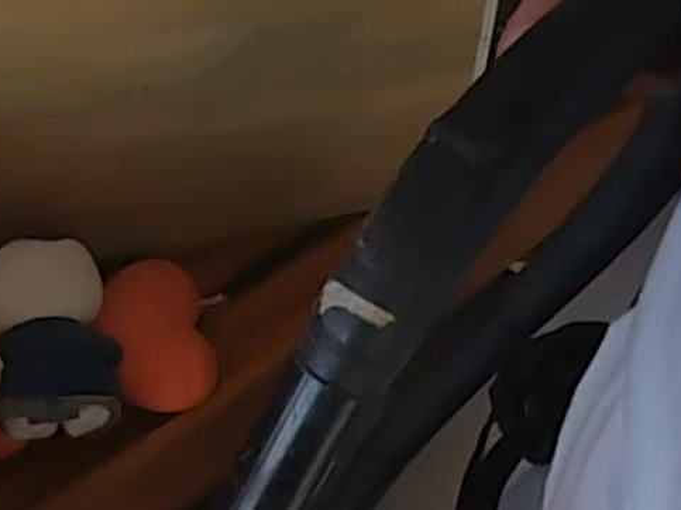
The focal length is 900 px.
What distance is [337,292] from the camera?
10.48 inches

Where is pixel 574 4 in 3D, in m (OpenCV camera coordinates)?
(0.075, -0.080, 0.294)

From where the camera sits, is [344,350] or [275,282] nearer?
[344,350]

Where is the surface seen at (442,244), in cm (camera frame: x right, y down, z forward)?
(2.9, -0.3, 26.4)

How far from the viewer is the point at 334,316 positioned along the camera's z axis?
0.878ft

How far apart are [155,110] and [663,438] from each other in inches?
29.58

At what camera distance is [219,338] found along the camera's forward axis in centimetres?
95.8

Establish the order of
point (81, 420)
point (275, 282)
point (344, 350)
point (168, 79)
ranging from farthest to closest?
point (275, 282) > point (168, 79) > point (81, 420) > point (344, 350)

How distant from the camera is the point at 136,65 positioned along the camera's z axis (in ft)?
2.903

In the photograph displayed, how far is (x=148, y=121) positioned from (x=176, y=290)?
18.4cm

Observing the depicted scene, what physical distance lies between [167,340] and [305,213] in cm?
27.1

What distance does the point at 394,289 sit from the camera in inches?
10.39

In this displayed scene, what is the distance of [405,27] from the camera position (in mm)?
970

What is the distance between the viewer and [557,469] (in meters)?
0.398

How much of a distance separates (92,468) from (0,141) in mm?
345

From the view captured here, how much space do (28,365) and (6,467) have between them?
95 millimetres

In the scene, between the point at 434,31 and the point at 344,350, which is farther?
the point at 434,31

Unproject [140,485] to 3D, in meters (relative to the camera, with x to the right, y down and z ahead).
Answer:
(-0.199, 0.229, 0.887)

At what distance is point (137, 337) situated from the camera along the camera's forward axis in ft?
2.990

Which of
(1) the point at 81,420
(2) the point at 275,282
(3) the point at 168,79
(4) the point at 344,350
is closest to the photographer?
(4) the point at 344,350

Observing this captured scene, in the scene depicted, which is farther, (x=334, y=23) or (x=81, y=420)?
(x=334, y=23)

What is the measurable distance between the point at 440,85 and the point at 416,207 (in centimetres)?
81.7

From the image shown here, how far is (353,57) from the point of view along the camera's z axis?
38.31 inches
